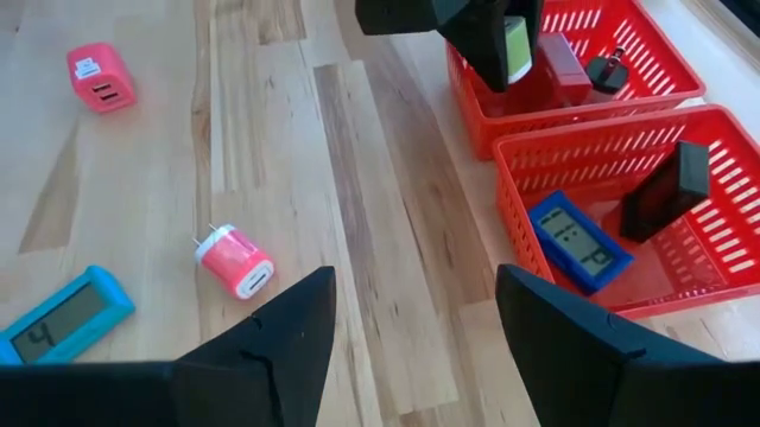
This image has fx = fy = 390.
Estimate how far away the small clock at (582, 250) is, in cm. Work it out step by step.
Real span: about 6.2 cm
Edge pixels: (535, 206), (613, 279)
Span in pixels = sqrt((613 - 535)^2 + (279 - 206)^2) = 107 px
Distance = focal length * real span / span in pixels = 390 * 6.2 / 107 = 22.6 cm
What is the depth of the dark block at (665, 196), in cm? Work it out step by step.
Real span: about 6.8 cm
Edge pixels: (627, 237), (708, 152)
Span in pixels = sqrt((708 - 627)^2 + (237 - 152)^2) = 117 px
Distance = focal length * real span / span in pixels = 390 * 6.8 / 117 = 22.7 cm
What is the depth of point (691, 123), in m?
0.24
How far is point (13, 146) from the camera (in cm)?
29.4
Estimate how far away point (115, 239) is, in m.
0.26
